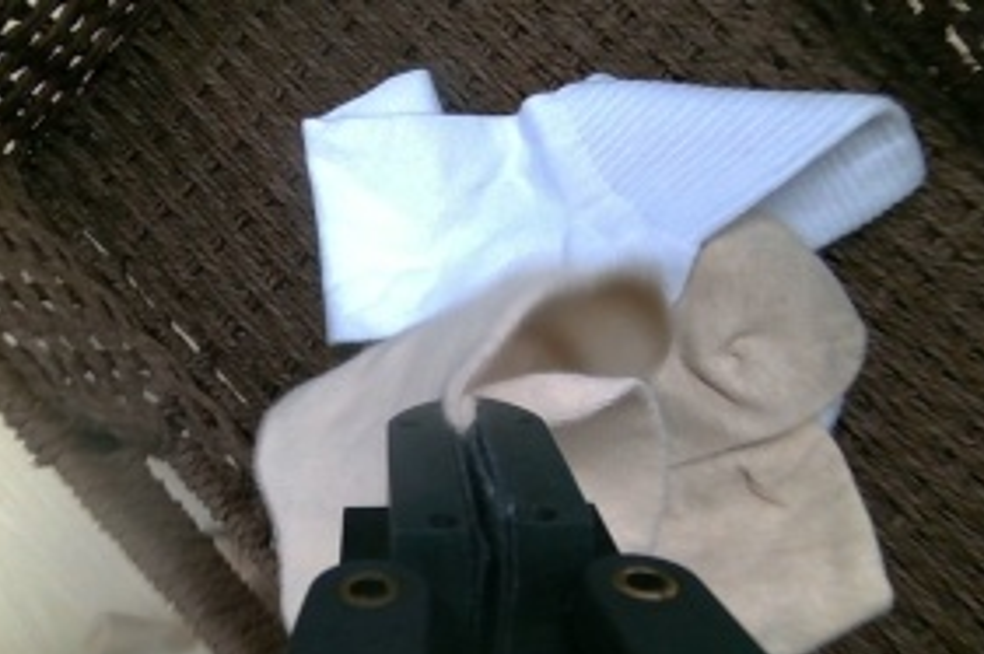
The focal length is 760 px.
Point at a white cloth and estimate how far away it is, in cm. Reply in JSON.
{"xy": [586, 183], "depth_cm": 23.8}
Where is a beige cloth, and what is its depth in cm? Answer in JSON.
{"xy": [677, 393], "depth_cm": 22.3}
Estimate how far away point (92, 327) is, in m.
0.222
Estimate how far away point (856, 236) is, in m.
0.241
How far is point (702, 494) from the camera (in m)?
0.226
